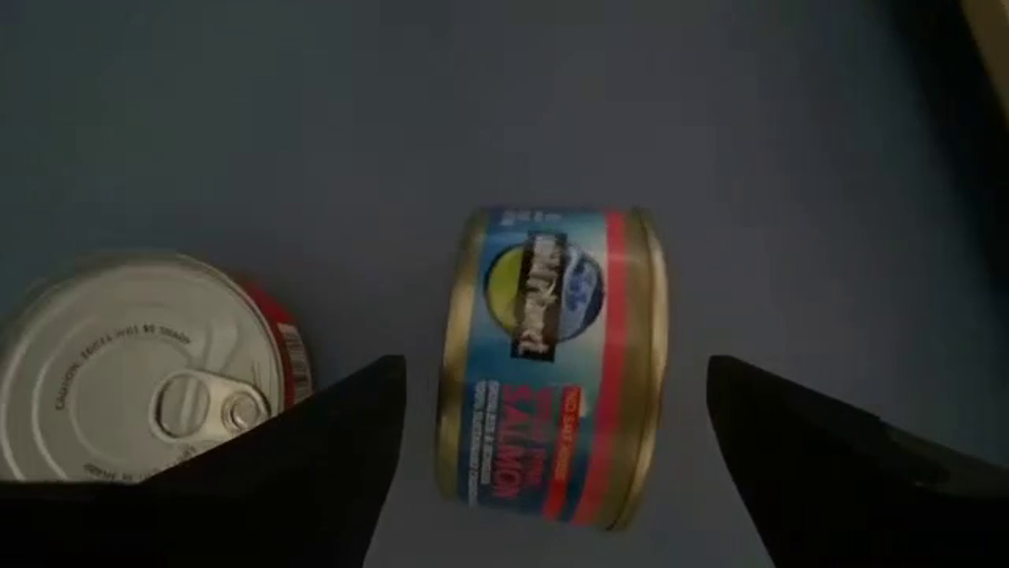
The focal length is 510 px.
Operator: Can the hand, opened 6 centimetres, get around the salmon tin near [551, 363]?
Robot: yes
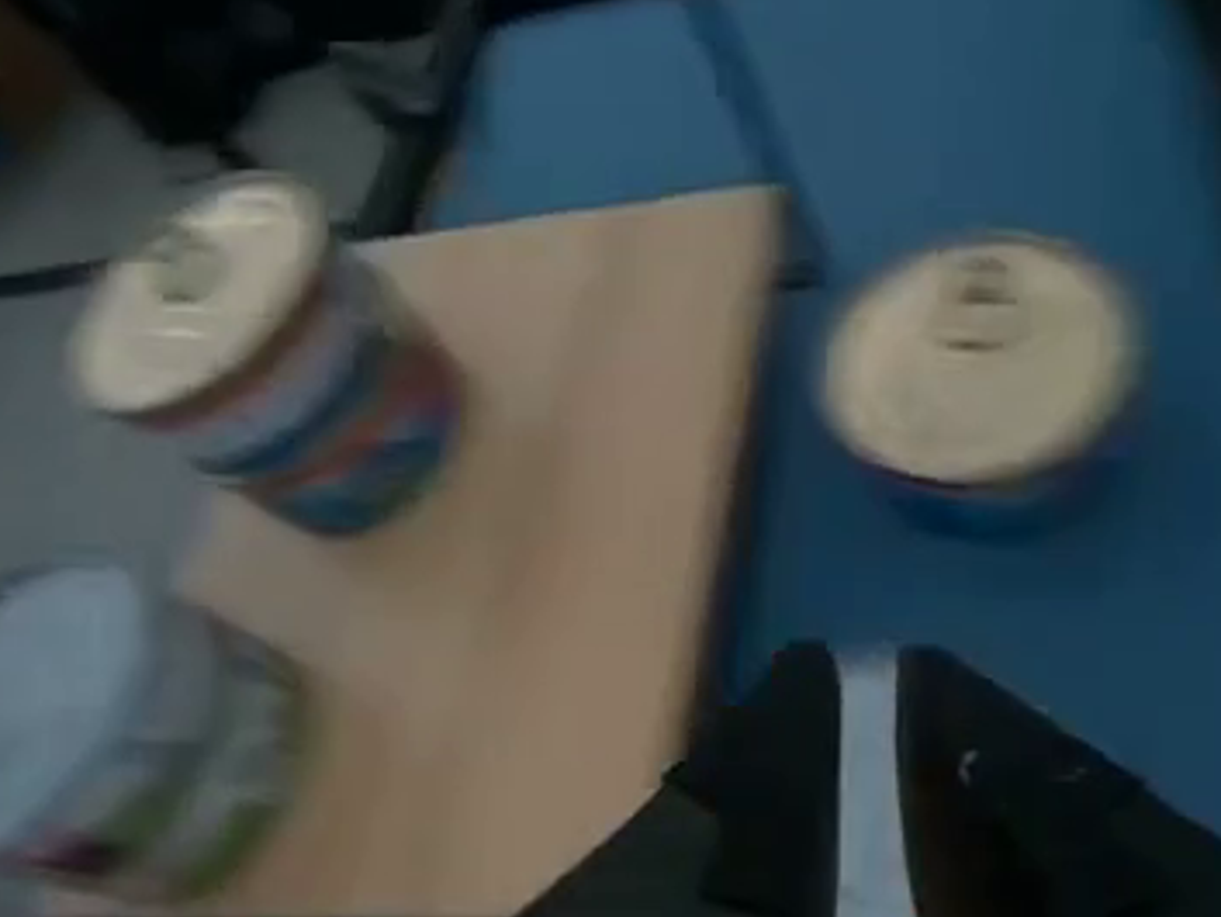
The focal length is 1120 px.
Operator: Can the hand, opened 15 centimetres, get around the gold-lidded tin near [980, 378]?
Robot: yes
